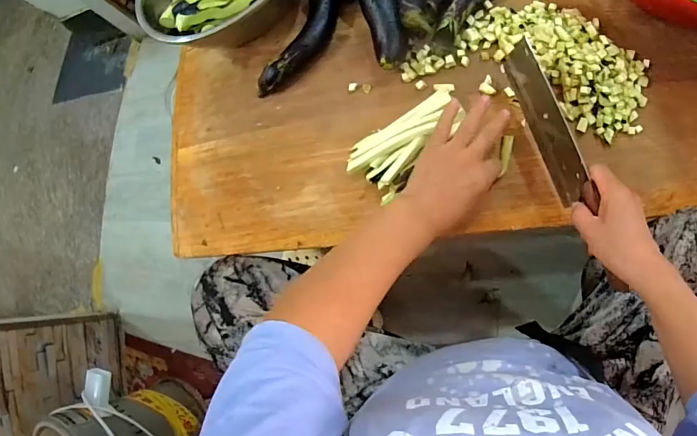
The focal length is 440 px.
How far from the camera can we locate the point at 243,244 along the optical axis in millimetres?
584

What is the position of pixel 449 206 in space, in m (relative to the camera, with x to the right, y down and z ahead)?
(0.099, -0.012, 0.424)

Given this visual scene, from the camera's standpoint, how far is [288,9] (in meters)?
0.611

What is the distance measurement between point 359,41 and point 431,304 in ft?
1.732

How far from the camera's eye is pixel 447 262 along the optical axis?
0.846m

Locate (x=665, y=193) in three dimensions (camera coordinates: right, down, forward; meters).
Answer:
(0.386, -0.033, 0.439)

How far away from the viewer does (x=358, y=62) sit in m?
0.569

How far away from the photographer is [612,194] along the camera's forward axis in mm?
351

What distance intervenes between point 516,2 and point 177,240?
57.5cm

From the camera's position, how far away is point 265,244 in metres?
0.574

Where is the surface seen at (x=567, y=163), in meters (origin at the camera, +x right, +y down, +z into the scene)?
(0.228, -0.060, 0.420)

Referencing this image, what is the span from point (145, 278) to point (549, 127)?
1.003 meters

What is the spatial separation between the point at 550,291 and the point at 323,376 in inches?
25.34

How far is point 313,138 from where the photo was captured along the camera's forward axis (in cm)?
56.5

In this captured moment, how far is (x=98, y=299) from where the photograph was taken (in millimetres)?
1087

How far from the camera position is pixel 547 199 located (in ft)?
1.582
